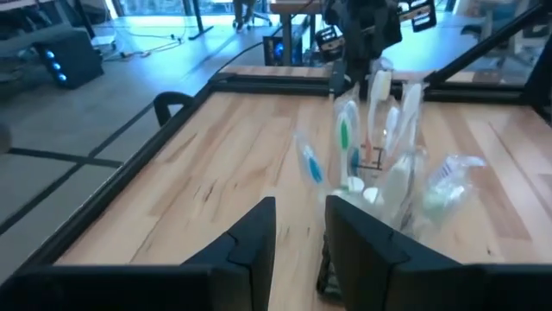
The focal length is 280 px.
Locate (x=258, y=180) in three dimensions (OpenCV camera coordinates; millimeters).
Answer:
(-32, 36, 457)

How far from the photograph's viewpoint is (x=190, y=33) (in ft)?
14.256

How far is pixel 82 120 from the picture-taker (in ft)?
8.012

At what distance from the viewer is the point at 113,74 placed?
3.292m

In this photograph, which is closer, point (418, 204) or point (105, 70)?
point (418, 204)

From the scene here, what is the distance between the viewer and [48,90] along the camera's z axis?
304.8cm

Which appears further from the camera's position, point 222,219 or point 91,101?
point 91,101

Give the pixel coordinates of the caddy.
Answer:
[330, 278]

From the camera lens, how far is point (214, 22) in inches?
182.22

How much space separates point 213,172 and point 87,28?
4552 millimetres

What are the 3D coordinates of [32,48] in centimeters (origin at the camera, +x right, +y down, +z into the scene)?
(-277.5, -123.4, 312.6)

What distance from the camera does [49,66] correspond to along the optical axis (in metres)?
2.899

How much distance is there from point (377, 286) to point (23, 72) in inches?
180.72

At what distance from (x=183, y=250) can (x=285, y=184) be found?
17.7 centimetres

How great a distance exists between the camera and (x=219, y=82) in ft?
2.425

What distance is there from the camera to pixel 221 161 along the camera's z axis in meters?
0.501

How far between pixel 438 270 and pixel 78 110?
3.239m
